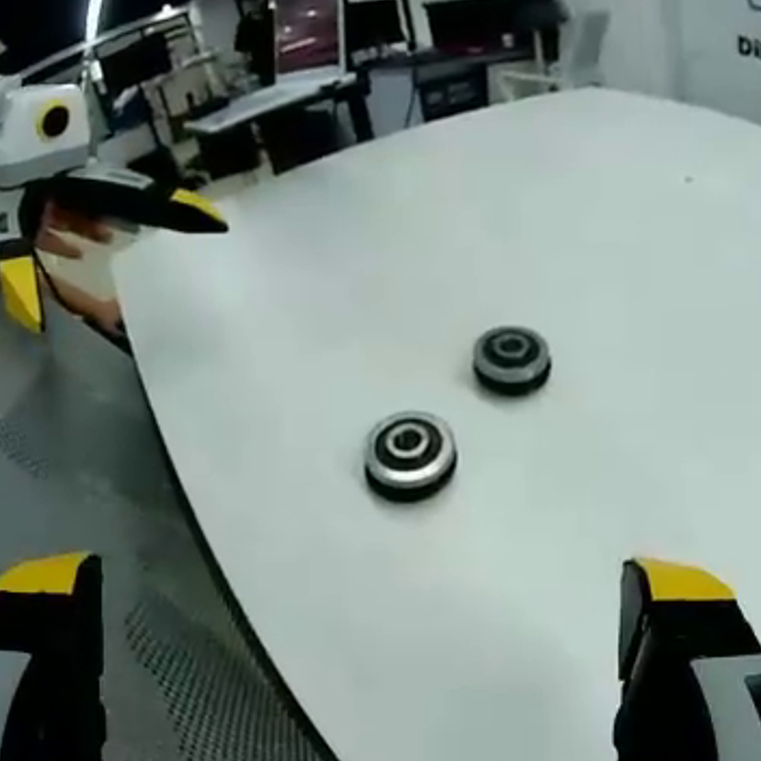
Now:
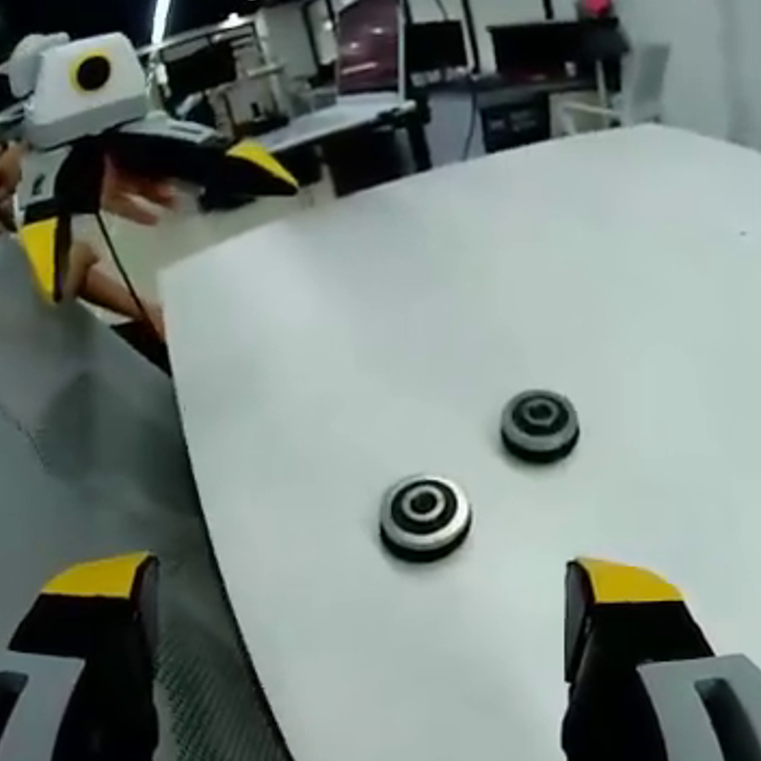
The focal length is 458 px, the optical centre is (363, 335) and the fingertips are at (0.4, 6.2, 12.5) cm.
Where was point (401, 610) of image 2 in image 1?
[391, 553]
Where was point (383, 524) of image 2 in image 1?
[368, 464]
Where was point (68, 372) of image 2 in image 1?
[27, 355]
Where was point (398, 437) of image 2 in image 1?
[368, 383]
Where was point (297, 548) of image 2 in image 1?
[278, 499]
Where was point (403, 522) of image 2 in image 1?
[388, 460]
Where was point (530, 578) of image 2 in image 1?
[519, 514]
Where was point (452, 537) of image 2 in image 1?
[439, 474]
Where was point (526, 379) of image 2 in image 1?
[493, 317]
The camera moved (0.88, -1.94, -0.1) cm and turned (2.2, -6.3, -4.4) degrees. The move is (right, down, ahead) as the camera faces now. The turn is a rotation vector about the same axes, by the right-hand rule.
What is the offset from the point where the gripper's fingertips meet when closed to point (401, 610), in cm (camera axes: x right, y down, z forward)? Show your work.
Match in image 1: (391, 553)
Lens distortion: too large to triangulate
Estimated depth: about 17.5 cm
Right of the camera: about 1.7 cm
Down from the camera: about 12.1 cm
Offset = (right, down, depth) - fingertips = (1.7, 12.1, 17.5) - (0.4, 6.2, 12.5) = (1.3, 5.9, 5.0) cm
Would the fingertips close on that exact spot? no
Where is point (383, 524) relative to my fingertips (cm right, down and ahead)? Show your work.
Match in image 1: (368, 464)
Lens distortion: too large to triangulate
Estimated depth: about 19.6 cm
Right of the camera: about 0.9 cm
Down from the camera: about 8.6 cm
Offset = (right, down, depth) - fingertips = (0.9, 8.6, 19.6) - (0.4, 6.2, 12.5) = (0.5, 2.4, 7.1) cm
Would the fingertips close on that exact spot? no
